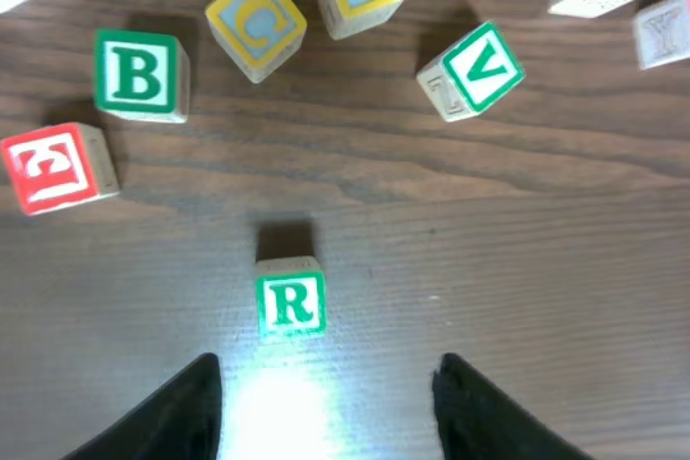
Query: in the picture, is the small green-lettered wooden cube at x=289, y=276 down or up relative to the yellow-faced cube at x=258, y=26?
Result: down
Query: Is the small green-lettered wooden cube at x=289, y=276 too wide for gripper fingers that max out at 0.04 m? True or false?
Result: false
